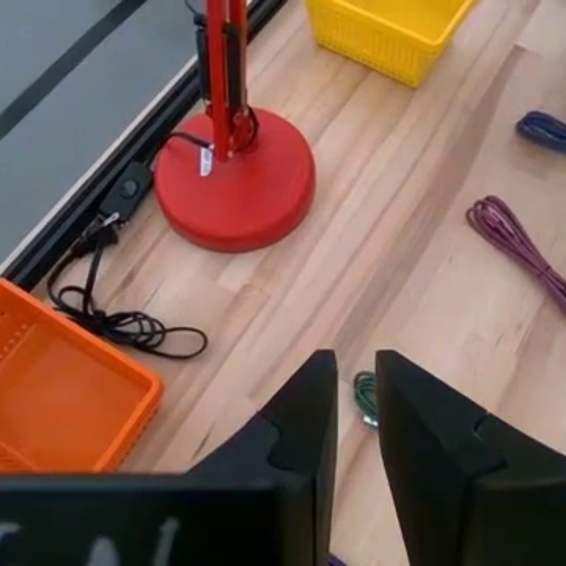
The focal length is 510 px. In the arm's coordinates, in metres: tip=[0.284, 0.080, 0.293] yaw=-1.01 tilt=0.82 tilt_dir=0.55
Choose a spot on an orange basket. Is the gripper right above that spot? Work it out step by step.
Orange basket: pixel (19, 398)
Spot straight below the gripper: (321, 495)
Gap right in the image ≈ -0.236 m
Gap up in the image ≈ 0.068 m
Image right, in the arm's axes = (cos(yaw), sin(yaw)) = (cos(-1.01), sin(-1.01)) = (0.532, -0.847)
Image up, in the arm's axes = (-sin(yaw), cos(yaw)) = (0.847, 0.532)
Move = gap right · image right + gap up · image up = -0.236 · (0.532, -0.847) + 0.068 · (0.847, 0.532) = (-0.068, 0.236) m
New position = tip + move = (0.284, 0.080) + (-0.068, 0.236) = (0.216, 0.316) m
Length of the move = √((-0.068)² + 0.236²) = 0.246 m
Lined up (within 0.02 m)? 0.246 ≥ 0.02, so no
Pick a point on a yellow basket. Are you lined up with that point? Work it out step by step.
Yellow basket: pixel (390, 33)
Spot straight below the gripper: (321, 495)
Gap right in the image ≈ 0.065 m
Gap up in the image ≈ 0.390 m
Image right, in the arm's axes = (cos(yaw), sin(yaw)) = (cos(-1.01), sin(-1.01)) = (0.532, -0.847)
Image up, in the arm's axes = (-sin(yaw), cos(yaw)) = (0.847, 0.532)
Move = gap right · image right + gap up · image up = 0.065 · (0.532, -0.847) + 0.390 · (0.847, 0.532) = (0.365, 0.152) m
New position = tip + move = (0.284, 0.080) + (0.365, 0.152) = (0.649, 0.232) m
Length of the move = √(0.365² + 0.152²) = 0.395 m
Lined up (within 0.02 m)? 0.395 ≥ 0.02, so no
